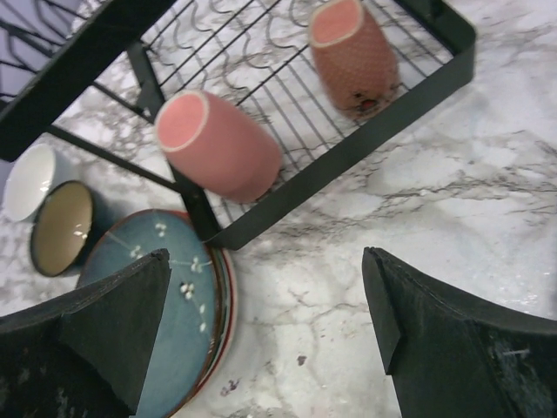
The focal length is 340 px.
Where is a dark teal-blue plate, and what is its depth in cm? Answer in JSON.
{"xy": [184, 344], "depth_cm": 31.9}
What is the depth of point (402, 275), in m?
0.105
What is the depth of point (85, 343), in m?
0.083
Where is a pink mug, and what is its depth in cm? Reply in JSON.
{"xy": [210, 139], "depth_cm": 26.8}
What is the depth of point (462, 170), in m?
0.292
